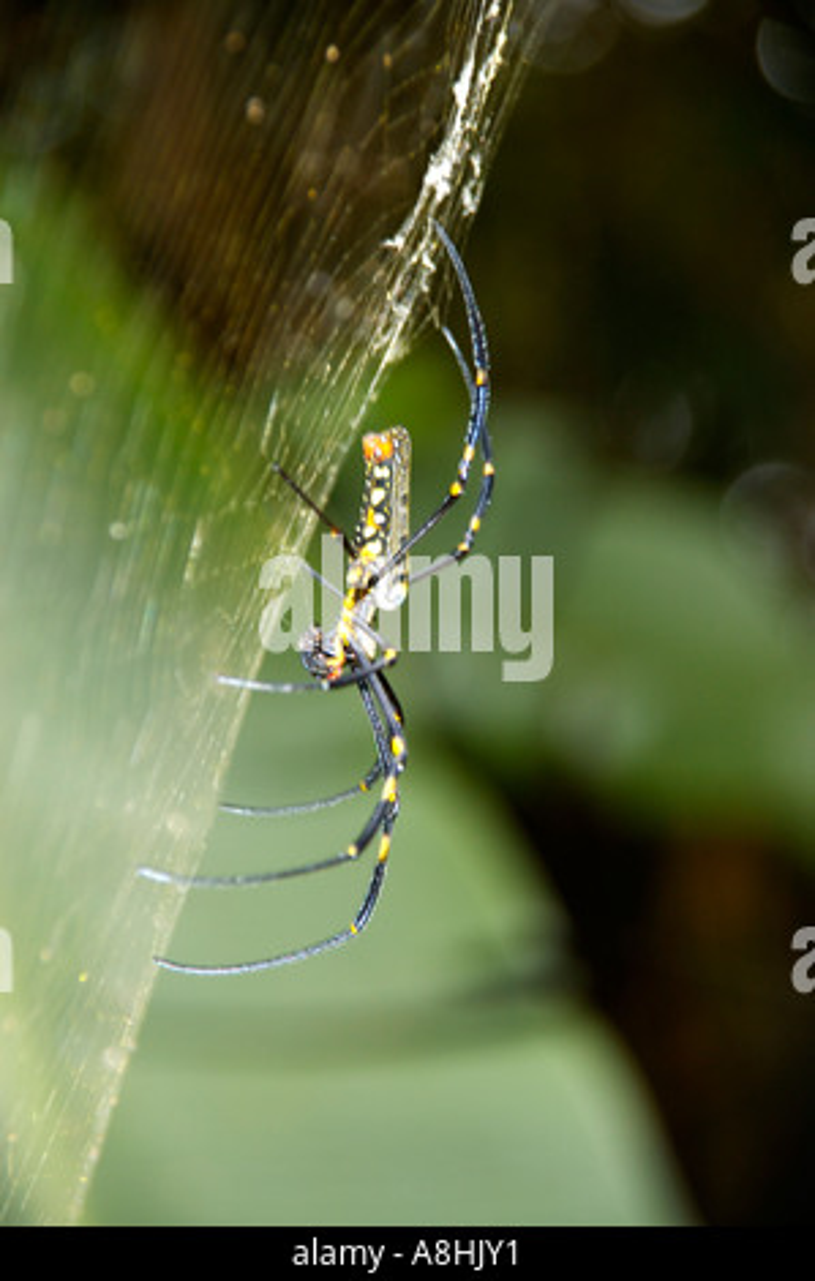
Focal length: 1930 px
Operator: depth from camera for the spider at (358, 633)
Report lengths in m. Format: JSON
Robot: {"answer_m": 0.330}
